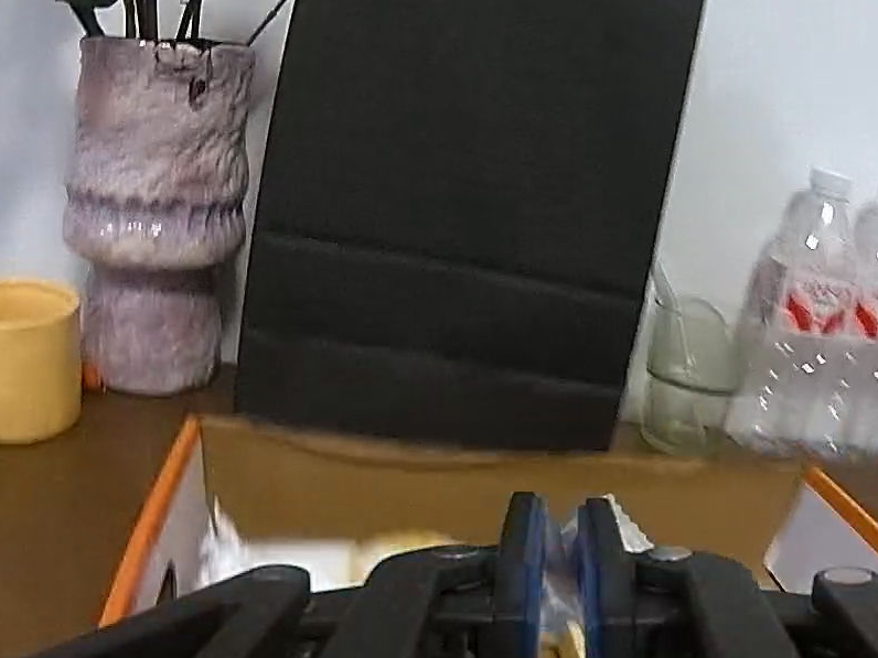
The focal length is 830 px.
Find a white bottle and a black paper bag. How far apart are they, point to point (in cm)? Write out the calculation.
White bottle: pixel (802, 283), depth ~ 61.0 cm
Black paper bag: pixel (471, 143), depth ~ 50.6 cm
Difference across the image ~ 25.3 cm
Depth difference = 61.0 - 50.6 = 10.4 cm
Distance = sqrt(difference across the image**2 + depth difference**2) = sqrt(25.3**2 + 10.4**2) = 27.4 cm
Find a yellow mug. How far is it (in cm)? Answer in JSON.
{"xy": [0, 373], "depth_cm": 40.7}
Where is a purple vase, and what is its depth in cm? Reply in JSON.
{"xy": [159, 173], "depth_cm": 47.7}
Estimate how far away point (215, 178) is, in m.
0.508
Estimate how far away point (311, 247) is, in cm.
50.8
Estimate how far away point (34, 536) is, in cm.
34.8
